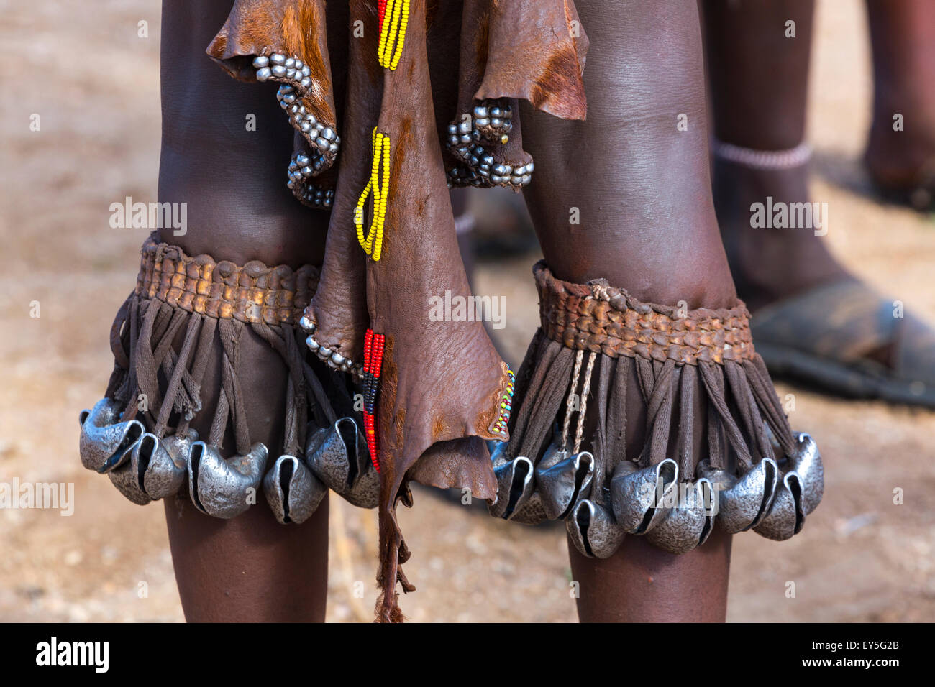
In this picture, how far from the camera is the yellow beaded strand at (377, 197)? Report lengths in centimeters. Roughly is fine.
I'd say 85 cm.
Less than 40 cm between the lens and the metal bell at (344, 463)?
no
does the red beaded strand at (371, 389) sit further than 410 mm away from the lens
yes
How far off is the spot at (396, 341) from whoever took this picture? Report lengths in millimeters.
Estimated at 868 mm.
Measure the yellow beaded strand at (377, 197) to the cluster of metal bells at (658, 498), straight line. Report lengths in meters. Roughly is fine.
They're about 0.23 m apart.
